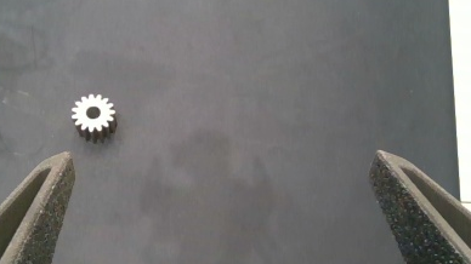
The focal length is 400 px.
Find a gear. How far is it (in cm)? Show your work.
Location: (92, 110)
Edges: (86, 97), (103, 138)
Size in pixels = √((103 - 86)² + (138 - 97)²) = 44 px
Physical size ≈ 4.6 cm
Distance from the camera = focal length · physical size / size in pixels = 400 · 4.6 / 44 = 41.8 cm
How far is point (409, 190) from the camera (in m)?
0.10
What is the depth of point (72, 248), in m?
0.37
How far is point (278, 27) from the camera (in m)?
0.47
